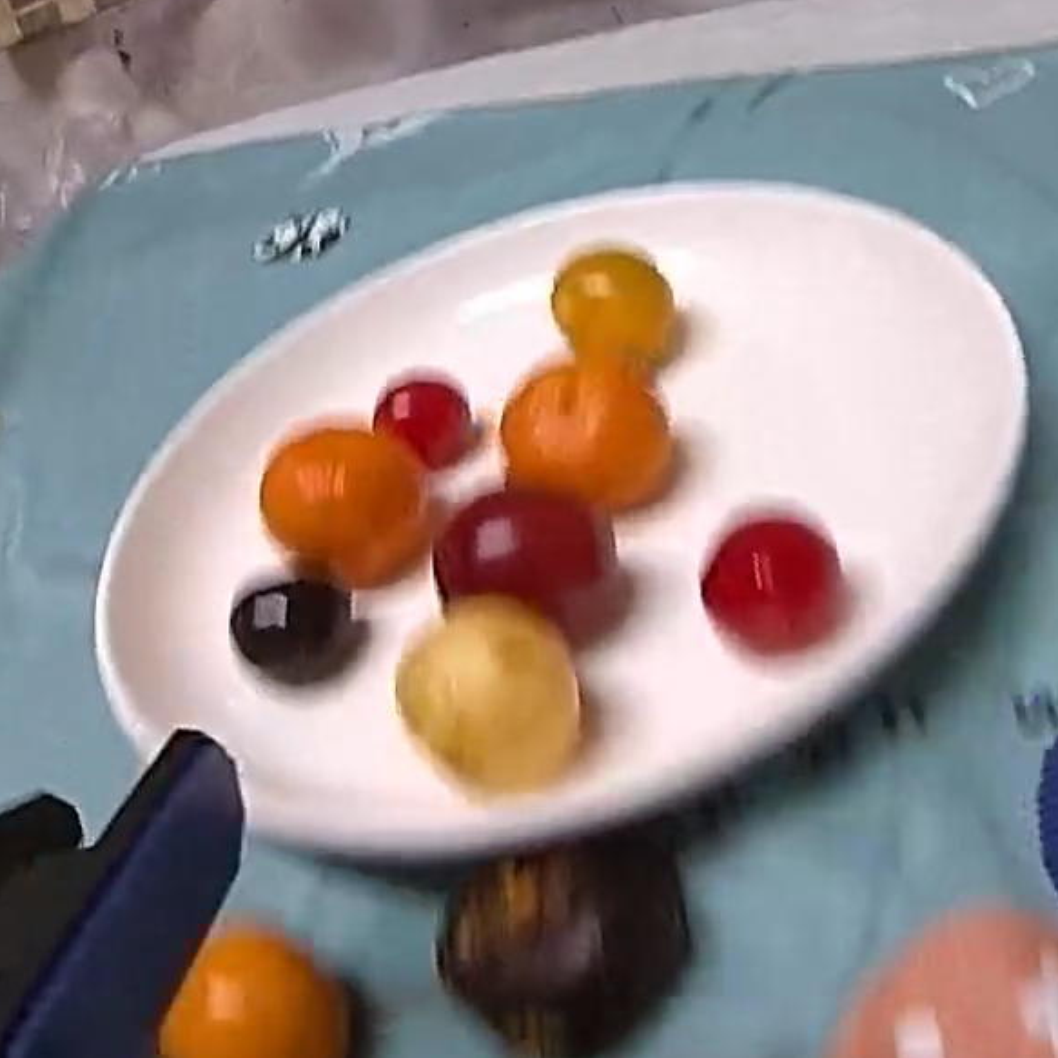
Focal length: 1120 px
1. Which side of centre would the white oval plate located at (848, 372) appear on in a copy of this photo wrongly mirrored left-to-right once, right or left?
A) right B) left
B
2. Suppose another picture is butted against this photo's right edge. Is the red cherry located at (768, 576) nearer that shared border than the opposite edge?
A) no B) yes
B
